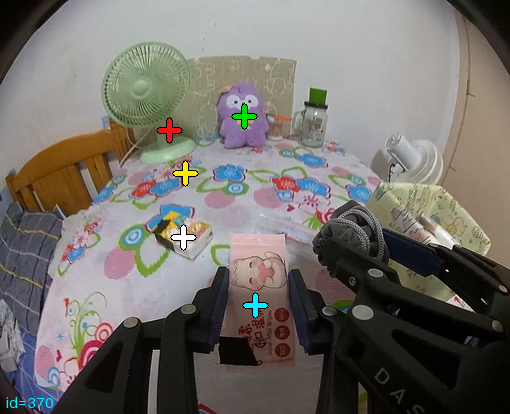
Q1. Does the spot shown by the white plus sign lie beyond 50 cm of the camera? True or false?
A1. False

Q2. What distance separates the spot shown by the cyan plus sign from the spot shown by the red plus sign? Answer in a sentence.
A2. Between the spot shown by the cyan plus sign and the spot shown by the red plus sign, the distance is 65.7 cm.

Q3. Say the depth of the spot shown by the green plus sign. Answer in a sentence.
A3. The range from the camera to the spot shown by the green plus sign is 48.1 cm.

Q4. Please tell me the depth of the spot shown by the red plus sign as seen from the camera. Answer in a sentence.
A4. The spot shown by the red plus sign has a depth from the camera of 56.6 cm.

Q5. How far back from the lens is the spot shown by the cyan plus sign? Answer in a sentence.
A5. The range from the camera to the spot shown by the cyan plus sign is 10.7 cm.

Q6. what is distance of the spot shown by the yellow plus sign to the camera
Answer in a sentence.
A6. Measured from the camera, the spot shown by the yellow plus sign is 40.6 cm away.

